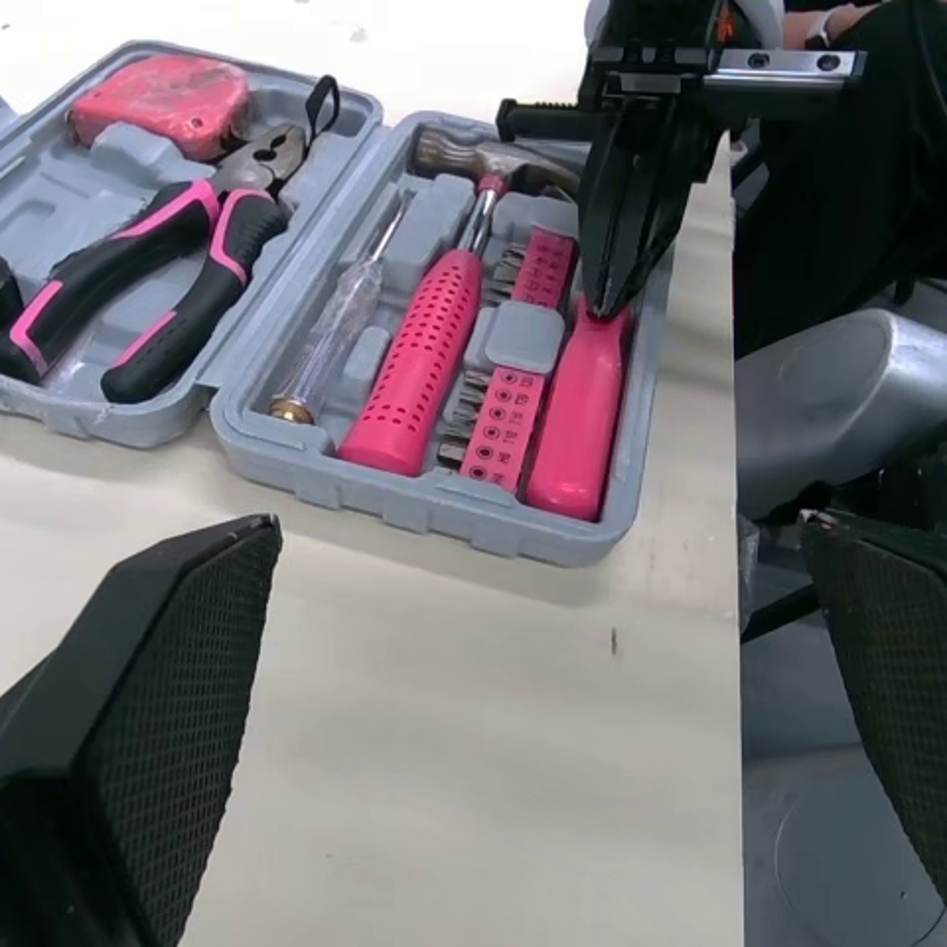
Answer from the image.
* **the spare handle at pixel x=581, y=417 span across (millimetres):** 21
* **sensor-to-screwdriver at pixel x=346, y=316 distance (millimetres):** 249
